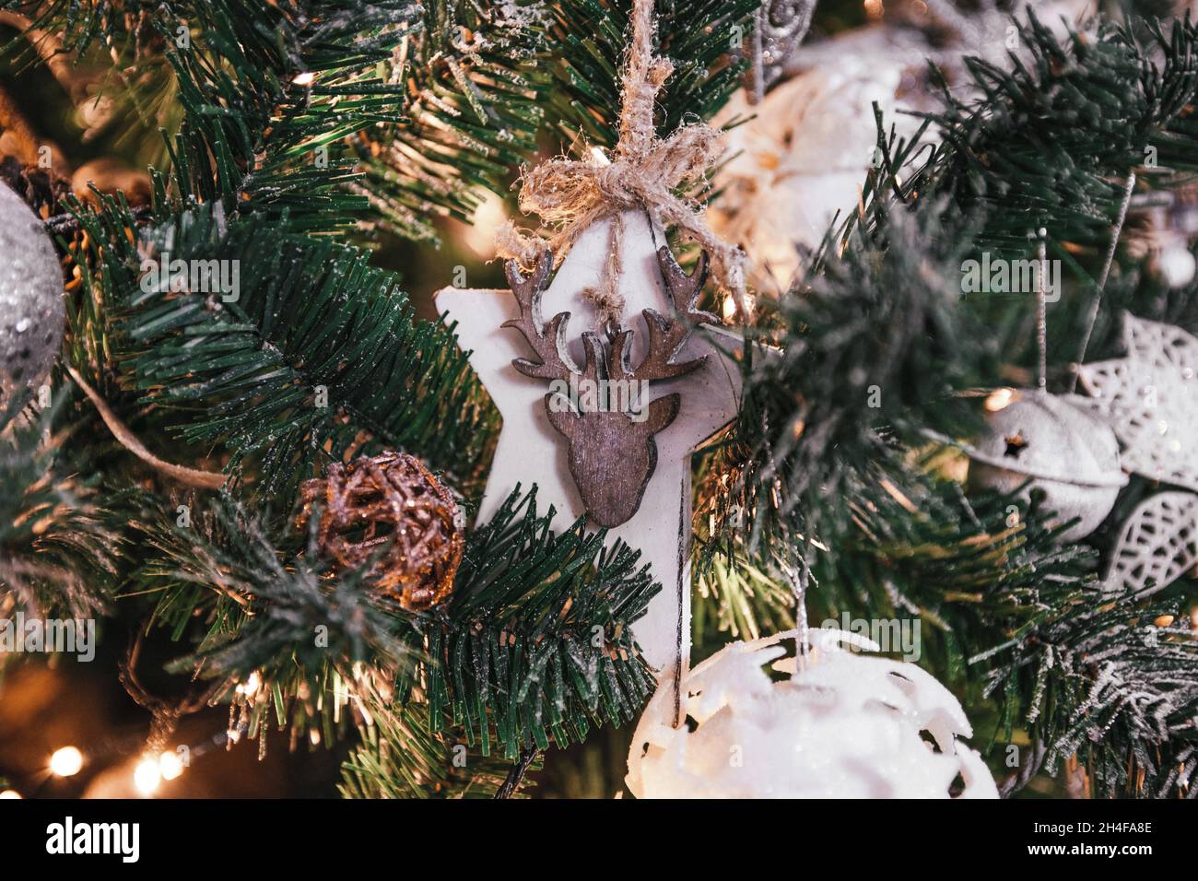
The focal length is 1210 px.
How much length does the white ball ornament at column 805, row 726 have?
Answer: Around 68 millimetres long.
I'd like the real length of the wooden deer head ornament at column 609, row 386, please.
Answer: It's 65 millimetres long.
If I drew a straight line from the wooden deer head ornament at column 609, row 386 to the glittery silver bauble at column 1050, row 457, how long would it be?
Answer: My estimate is 103 millimetres.
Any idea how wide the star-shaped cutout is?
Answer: 61 millimetres, roughly.
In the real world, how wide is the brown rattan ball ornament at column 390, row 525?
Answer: Roughly 33 millimetres.
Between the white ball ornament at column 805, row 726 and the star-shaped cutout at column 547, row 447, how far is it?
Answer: It comes to 92 millimetres.
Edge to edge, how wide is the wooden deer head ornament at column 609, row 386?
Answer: Looks like 43 millimetres.
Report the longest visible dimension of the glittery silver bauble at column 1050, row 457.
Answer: Probably 35 millimetres.
